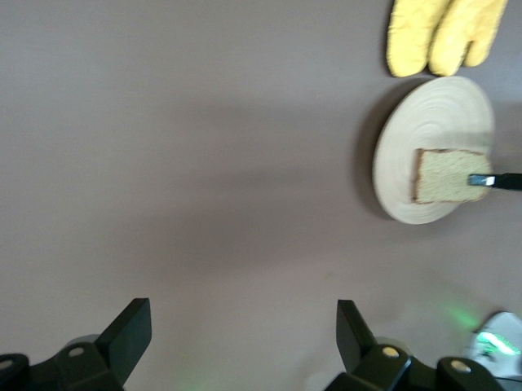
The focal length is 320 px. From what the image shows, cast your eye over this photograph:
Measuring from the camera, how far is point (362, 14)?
532mm

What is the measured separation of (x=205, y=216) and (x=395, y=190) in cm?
39.2

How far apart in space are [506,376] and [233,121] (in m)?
1.120

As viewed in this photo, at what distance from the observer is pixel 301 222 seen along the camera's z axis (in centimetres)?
62.0

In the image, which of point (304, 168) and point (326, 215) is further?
point (326, 215)

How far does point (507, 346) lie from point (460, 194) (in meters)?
0.577

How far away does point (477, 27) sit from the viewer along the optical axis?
59.8cm

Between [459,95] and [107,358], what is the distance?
0.720 metres

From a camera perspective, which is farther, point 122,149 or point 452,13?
point 452,13

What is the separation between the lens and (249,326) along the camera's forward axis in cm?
65.3

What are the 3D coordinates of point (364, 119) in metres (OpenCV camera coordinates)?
(0.191, -0.152, 0.599)

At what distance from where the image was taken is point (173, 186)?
0.507m

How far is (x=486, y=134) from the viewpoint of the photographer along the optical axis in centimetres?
68.0

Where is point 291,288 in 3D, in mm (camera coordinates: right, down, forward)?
(59, 189, 663)

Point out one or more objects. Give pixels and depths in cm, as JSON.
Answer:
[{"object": "plate", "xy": [428, 109], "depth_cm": 61.8}]

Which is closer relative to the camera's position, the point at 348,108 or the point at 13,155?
the point at 13,155

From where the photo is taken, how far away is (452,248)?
2.691 ft

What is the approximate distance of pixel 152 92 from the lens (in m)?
0.453
